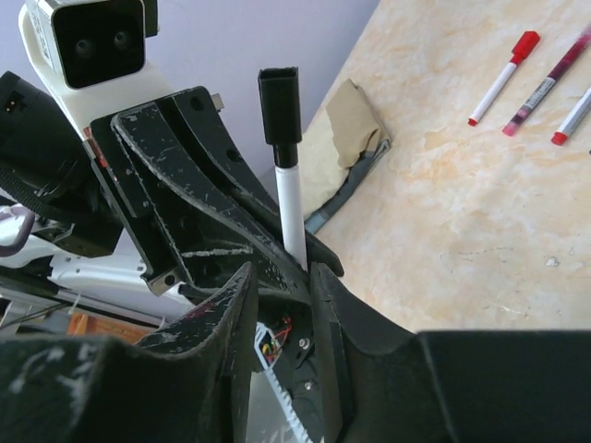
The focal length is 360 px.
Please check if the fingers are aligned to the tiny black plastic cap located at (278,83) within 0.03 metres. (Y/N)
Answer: N.
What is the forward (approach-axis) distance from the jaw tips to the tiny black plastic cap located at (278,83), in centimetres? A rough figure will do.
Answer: 3 centimetres.
